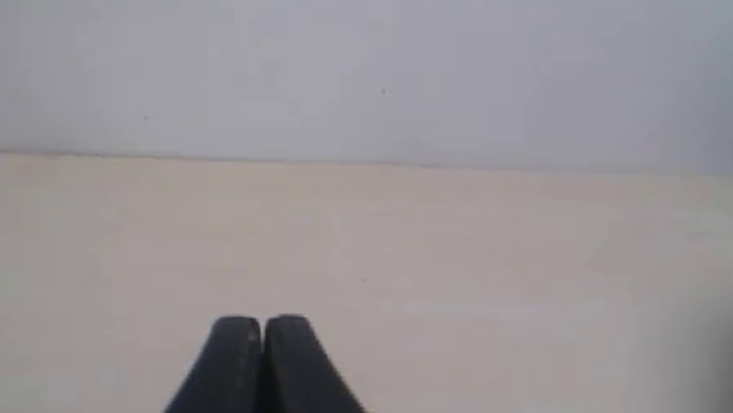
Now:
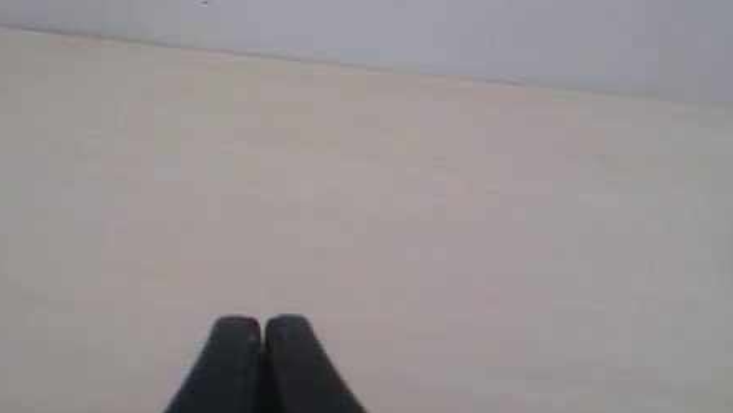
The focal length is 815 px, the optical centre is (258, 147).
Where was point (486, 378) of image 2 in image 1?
out of view
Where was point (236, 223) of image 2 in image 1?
hidden
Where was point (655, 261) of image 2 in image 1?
[564, 382]
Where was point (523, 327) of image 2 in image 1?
out of view
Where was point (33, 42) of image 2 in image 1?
[2, 172]
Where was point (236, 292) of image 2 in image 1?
out of view
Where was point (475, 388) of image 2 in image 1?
out of view
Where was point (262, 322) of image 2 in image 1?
on the gripper
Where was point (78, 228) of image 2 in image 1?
out of view
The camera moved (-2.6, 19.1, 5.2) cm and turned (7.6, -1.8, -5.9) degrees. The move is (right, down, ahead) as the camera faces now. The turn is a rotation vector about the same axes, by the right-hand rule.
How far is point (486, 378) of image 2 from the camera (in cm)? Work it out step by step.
Same point in image 1: out of view, so can't triangulate
Depth: about 39.4 cm
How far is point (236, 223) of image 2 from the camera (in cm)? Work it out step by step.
Same point in image 1: hidden, so can't triangulate
Depth: about 49.0 cm
